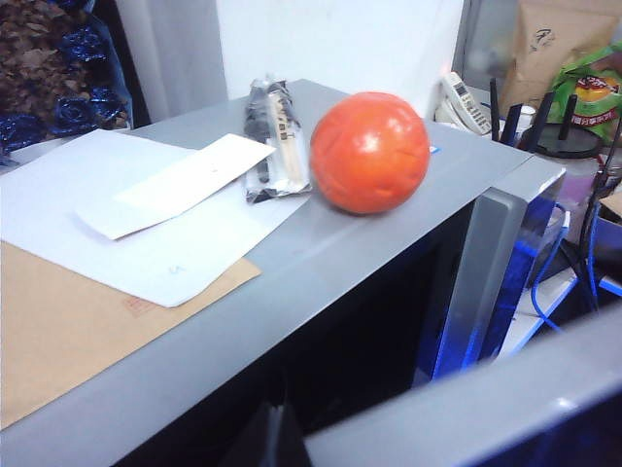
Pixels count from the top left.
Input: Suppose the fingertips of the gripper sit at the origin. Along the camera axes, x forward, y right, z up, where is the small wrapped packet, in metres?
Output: (0.267, -0.028, 0.114)
